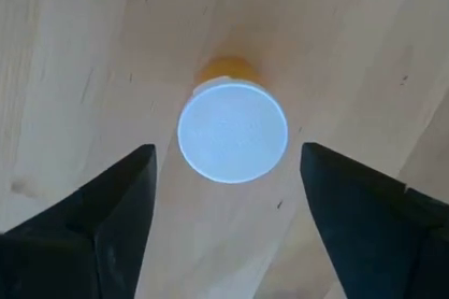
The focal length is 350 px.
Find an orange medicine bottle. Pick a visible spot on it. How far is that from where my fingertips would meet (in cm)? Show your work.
Where the fingertips would meet: at (224, 163), depth: about 10.9 cm
Orange medicine bottle: at (232, 131), depth: about 14.2 cm
Forward = object depth - fingertip depth = 14.2 - 10.9 = 3.3 cm
Right of the fingertips: about 0.7 cm
Down from the fingertips: about -0.7 cm
Straight-line distance = sqrt(forward^2 + right^2 + down^2) = sqrt(3.3^2 + 0.7^2 + (-0.7)^2) = 3.4 cm
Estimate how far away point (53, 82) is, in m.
0.209
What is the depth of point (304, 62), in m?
0.197
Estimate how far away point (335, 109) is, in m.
0.204
